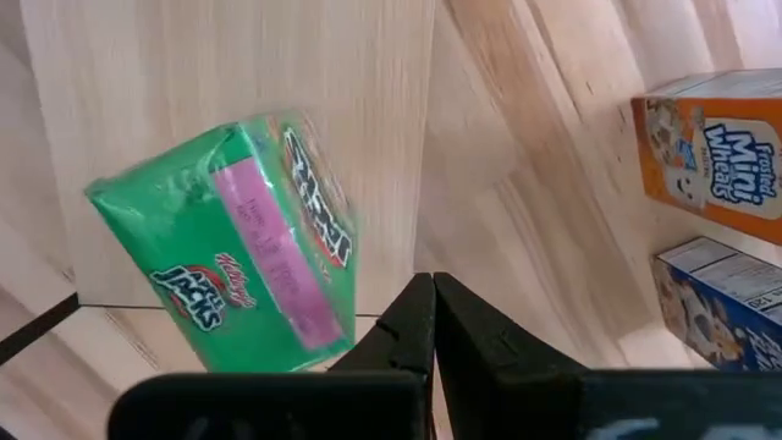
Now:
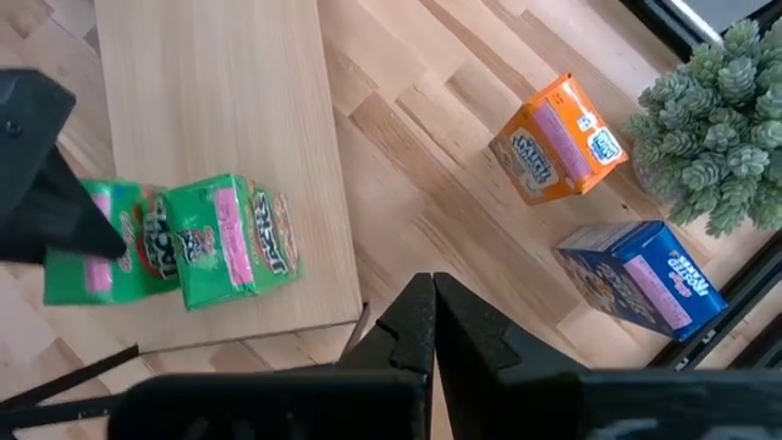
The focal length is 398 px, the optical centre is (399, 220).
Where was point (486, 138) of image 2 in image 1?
[633, 88]
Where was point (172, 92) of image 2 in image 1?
out of view
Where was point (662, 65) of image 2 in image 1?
out of view
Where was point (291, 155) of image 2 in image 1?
[352, 54]
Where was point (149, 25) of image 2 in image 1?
out of view
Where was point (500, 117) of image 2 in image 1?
[664, 65]
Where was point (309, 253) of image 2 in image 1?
[353, 216]
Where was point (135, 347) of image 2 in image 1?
[74, 296]
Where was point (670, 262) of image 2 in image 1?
out of view
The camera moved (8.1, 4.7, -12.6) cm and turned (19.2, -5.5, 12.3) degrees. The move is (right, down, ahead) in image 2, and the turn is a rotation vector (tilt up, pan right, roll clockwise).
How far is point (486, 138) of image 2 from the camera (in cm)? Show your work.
Same point in image 1: (633, 88)
Lens distortion: small
Corrected for the turn = (633, 88) rotated by (-19.2, 5.5, -12.3) degrees = (648, 172)
Parallax in x = 648 - 486 = 162 px
Pixels from centre = 648 - 399 = 249 px
Depth = (focal length * move right - pixels from centre * move ahead) / parallax = (398 * 8.1 - 249 * (-12.6)) / 162 = (3223.8 - (-3137.4)) / 162 = 6361.2 / 162 = 39.3 cm
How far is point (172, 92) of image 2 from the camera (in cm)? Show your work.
Same point in image 1: out of view, so can't triangulate
Estimated depth ≈ 35.0 cm
